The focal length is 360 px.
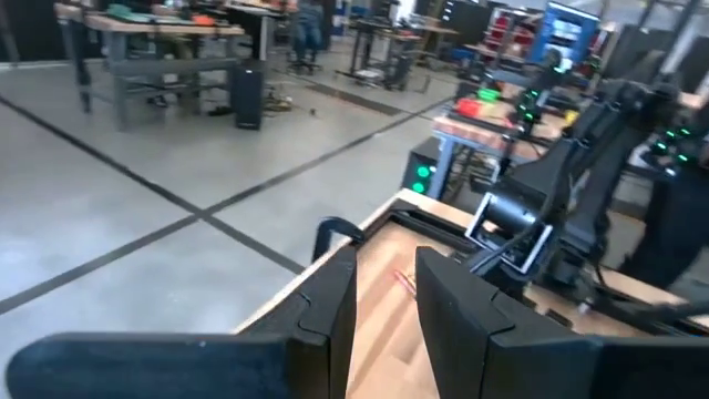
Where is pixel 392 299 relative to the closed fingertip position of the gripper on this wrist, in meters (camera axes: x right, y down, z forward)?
(0.051, 0.147, 0.502)

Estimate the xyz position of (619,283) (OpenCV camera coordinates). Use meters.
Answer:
(0.562, 0.172, 0.758)

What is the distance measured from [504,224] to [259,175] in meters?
2.553

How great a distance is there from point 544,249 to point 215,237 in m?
1.933

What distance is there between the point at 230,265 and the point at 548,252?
172.7 centimetres

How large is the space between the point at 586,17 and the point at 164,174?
327.6 cm

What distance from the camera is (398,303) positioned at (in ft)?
1.988

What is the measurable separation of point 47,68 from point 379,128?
380.5 cm

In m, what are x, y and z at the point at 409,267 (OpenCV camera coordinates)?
(0.102, 0.126, 0.696)

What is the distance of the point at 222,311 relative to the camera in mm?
1578

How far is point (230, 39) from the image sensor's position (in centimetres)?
345.4

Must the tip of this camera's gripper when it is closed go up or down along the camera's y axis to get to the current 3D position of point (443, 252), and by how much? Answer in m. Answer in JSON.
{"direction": "down", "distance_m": 0.086}

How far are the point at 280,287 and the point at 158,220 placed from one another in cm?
88.9

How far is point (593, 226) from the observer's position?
604mm

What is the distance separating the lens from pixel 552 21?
2584 millimetres

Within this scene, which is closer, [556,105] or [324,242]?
[324,242]

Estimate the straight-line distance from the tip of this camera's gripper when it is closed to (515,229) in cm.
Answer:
32.0

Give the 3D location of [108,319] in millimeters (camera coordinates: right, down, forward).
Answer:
(-1008, 475, 1438)

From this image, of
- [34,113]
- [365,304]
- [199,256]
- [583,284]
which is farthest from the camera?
[34,113]

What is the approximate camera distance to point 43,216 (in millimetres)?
1916

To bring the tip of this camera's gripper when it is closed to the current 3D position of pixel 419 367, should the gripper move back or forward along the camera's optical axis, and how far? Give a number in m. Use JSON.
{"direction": "forward", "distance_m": 0.393}

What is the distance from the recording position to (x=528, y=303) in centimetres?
66.2

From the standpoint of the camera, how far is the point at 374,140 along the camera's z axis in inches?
156.80

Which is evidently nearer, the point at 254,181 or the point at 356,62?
the point at 254,181

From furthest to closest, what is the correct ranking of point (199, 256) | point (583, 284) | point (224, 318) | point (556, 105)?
point (556, 105) > point (199, 256) > point (224, 318) > point (583, 284)

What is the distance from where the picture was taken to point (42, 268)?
160.9cm

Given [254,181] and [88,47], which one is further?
[88,47]
